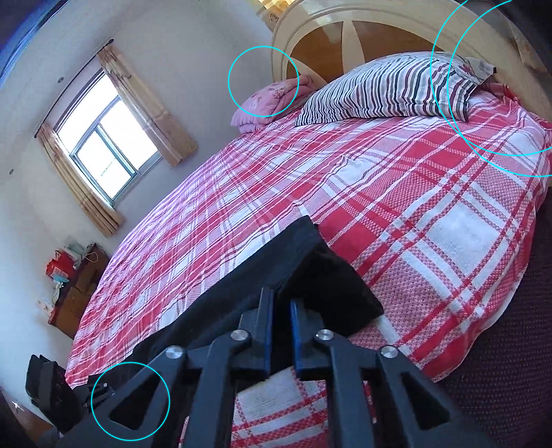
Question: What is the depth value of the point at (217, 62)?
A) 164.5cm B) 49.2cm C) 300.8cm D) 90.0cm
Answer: A) 164.5cm

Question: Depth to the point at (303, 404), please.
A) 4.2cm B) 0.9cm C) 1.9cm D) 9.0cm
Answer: D) 9.0cm

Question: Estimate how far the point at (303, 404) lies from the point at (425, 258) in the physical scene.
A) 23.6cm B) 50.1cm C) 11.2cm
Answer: C) 11.2cm

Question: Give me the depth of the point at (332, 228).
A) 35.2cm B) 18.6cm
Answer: B) 18.6cm

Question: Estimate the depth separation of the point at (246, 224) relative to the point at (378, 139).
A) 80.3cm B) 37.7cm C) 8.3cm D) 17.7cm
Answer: C) 8.3cm

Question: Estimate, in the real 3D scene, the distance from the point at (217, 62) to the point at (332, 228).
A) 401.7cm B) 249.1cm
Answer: B) 249.1cm

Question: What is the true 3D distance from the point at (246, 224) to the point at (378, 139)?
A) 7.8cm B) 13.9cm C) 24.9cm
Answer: C) 24.9cm

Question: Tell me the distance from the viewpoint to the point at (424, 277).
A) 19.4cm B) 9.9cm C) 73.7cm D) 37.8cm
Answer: B) 9.9cm

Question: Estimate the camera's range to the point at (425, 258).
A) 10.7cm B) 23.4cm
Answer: A) 10.7cm

